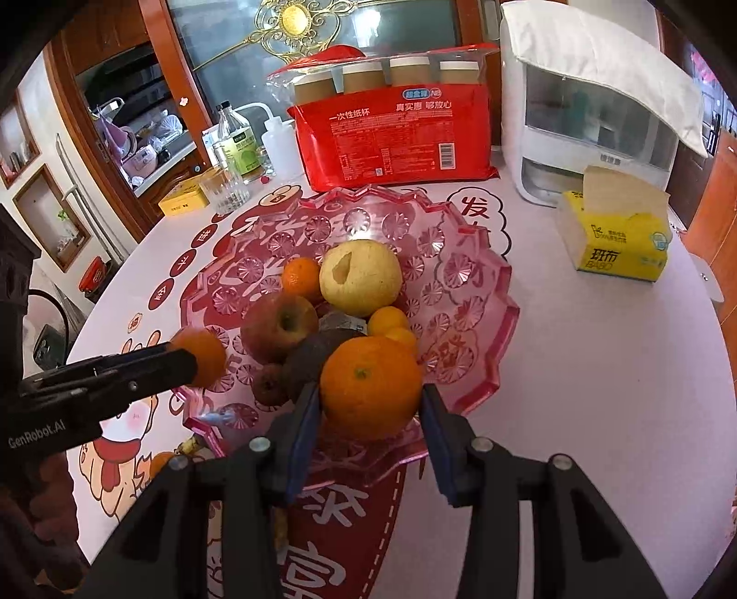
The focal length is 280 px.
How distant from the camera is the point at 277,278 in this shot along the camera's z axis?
0.922 feet

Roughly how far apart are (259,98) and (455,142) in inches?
17.96

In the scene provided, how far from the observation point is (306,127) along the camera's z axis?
0.321 metres

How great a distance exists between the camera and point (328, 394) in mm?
109

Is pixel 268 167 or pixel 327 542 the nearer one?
pixel 327 542

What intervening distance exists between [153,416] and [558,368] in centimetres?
41.4

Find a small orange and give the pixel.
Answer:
(159,463)

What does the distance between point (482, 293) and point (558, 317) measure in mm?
105

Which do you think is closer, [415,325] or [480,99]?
[415,325]

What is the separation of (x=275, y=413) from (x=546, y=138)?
388 millimetres

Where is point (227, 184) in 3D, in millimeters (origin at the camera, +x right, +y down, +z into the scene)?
(-265, -246, 435)

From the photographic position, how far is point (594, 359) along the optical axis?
19.1cm

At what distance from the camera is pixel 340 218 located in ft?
0.928

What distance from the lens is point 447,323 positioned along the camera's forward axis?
0.682 ft

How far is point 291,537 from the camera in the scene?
15.8 centimetres

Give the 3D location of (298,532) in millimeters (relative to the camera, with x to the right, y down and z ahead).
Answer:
(-53, 161, 161)

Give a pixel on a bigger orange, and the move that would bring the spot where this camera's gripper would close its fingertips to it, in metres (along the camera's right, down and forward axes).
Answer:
[371,387], offset (0.000, -0.010, -0.026)

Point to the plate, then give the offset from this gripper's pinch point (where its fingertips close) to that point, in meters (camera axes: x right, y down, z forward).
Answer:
(502, 295), offset (0.086, -0.051, 0.040)

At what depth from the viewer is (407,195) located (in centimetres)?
24.9

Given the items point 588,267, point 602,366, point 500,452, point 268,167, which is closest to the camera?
point 500,452
